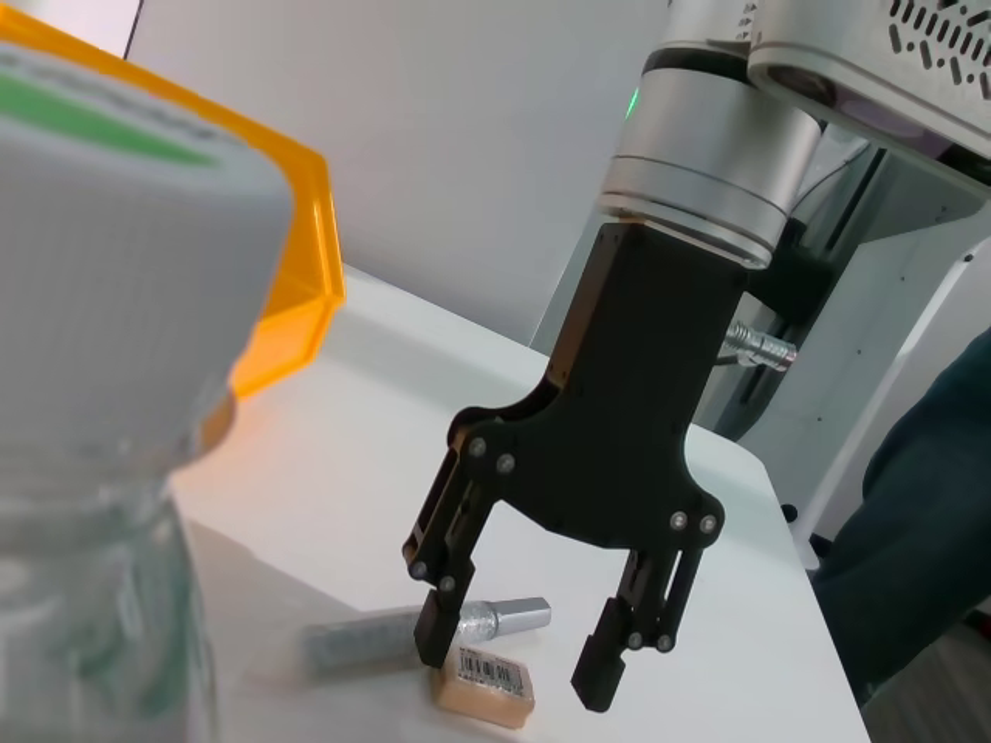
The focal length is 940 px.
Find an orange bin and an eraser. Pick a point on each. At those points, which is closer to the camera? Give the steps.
Orange bin: pixel (307, 290), depth: about 45.4 cm
Eraser: pixel (486, 688), depth: about 30.8 cm
Depths: 30.8 < 45.4
Closer: eraser
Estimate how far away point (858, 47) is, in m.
0.203
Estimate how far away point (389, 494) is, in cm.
43.1
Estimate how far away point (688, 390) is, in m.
0.261
